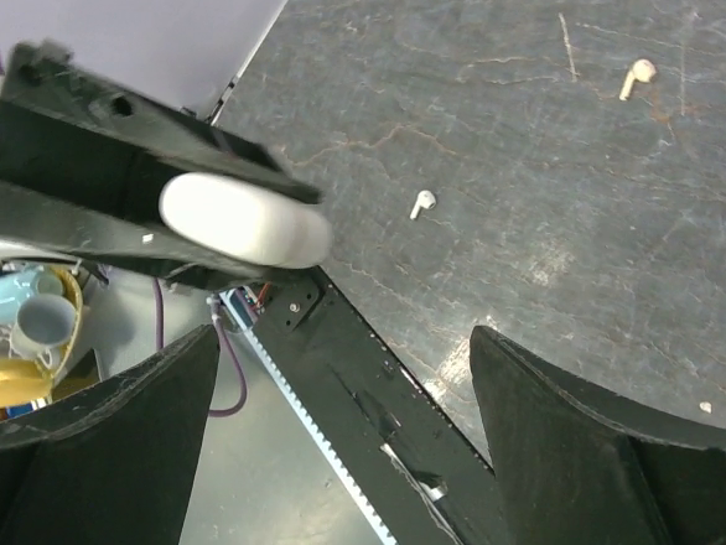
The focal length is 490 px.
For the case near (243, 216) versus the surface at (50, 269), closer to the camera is the case near (243, 216).
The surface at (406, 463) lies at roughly 17.6 inches from the camera.
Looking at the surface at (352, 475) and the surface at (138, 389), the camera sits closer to the surface at (138, 389).
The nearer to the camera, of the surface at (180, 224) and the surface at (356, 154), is the surface at (180, 224).
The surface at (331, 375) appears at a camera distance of 19.9 inches.
